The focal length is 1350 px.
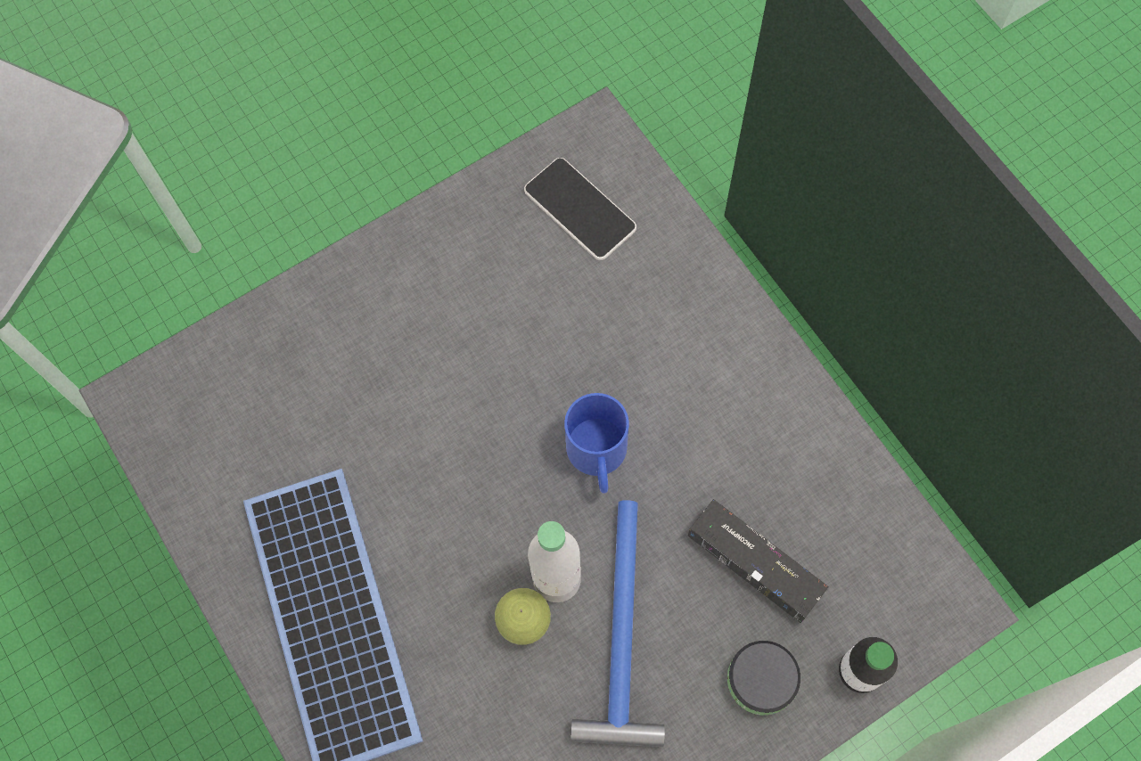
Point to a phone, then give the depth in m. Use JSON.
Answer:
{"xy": [580, 208], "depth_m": 1.850}

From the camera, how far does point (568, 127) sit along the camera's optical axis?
1.904 meters

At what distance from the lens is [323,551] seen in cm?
168.1

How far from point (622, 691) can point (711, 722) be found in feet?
0.378

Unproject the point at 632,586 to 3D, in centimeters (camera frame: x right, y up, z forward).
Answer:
(7.6, -25.4, 165.5)

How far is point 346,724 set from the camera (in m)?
1.610

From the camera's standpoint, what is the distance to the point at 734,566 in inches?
65.25

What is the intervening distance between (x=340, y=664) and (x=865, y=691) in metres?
0.634

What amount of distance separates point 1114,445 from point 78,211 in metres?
1.629

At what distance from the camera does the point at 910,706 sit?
233.8 cm

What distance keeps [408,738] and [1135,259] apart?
1777 millimetres

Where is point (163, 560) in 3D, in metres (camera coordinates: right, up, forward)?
(-0.741, -0.327, 2.451)

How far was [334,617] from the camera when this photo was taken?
5.418 feet

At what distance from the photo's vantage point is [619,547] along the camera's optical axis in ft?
5.482

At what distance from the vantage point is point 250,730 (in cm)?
234.3

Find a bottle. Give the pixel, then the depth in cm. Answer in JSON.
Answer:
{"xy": [554, 562], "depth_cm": 151.4}

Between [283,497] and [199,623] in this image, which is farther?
[199,623]

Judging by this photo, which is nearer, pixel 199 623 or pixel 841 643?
pixel 841 643

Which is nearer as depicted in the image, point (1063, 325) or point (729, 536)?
point (729, 536)
